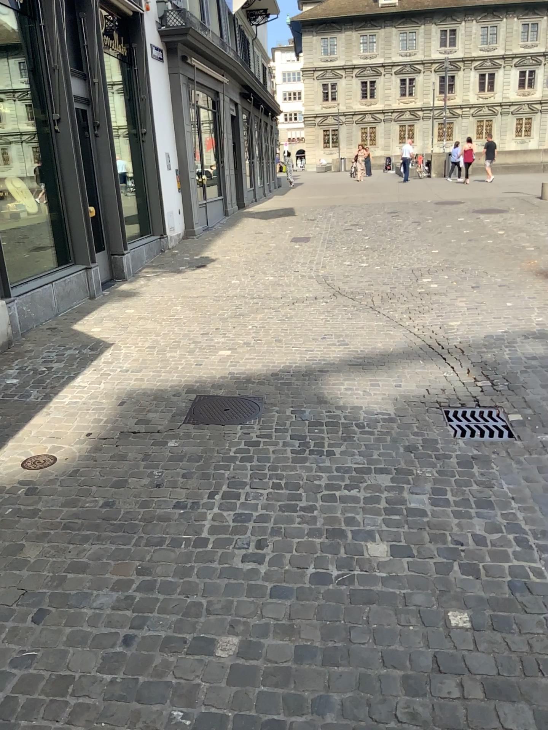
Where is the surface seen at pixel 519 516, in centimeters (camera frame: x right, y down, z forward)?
(115, 74, 283)

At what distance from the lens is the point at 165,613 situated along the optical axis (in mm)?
2281

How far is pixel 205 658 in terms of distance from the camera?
80.8 inches

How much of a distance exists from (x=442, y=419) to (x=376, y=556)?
1.61 meters

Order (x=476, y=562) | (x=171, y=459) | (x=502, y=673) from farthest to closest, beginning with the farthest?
(x=171, y=459) → (x=476, y=562) → (x=502, y=673)

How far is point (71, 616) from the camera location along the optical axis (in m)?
2.27

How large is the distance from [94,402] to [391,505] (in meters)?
2.31

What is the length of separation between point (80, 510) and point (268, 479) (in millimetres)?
973

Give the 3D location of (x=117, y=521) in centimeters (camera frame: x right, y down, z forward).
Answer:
(-74, 78, 287)

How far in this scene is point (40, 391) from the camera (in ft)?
14.9

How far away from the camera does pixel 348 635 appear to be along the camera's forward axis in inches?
84.6

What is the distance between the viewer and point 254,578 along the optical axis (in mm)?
2473

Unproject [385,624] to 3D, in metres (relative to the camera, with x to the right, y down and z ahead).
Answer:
(0.41, 0.97, 2.20)

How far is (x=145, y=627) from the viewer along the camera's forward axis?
2209 mm

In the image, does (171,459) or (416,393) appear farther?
(416,393)

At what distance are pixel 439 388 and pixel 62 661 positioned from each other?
3279 mm

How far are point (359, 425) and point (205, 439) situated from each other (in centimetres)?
100

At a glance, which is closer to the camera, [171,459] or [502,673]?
[502,673]

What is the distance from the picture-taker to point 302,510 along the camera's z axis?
117 inches

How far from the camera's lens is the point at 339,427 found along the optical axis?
3896 mm

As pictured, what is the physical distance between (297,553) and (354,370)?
2460 mm

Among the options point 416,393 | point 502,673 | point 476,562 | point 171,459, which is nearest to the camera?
point 502,673
